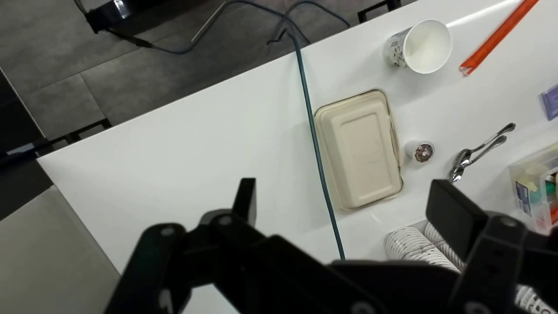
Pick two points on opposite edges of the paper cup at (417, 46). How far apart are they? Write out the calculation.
Actual span: about 8.4 cm
Edge pixels: (409, 28), (430, 72)
Span in pixels = sqrt((430 - 409)^2 + (72 - 28)^2) = 49 px
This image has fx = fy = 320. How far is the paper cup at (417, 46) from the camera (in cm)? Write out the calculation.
Depth = focal length * actual span / span in pixels = 320 * 8.4 / 49 = 54.9 cm
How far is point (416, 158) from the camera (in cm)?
66.0
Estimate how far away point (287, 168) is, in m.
0.677
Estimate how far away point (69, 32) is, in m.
1.294
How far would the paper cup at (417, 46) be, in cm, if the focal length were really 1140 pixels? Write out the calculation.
Depth = focal length * actual span / span in pixels = 1140 * 8.4 / 49 = 195.4 cm
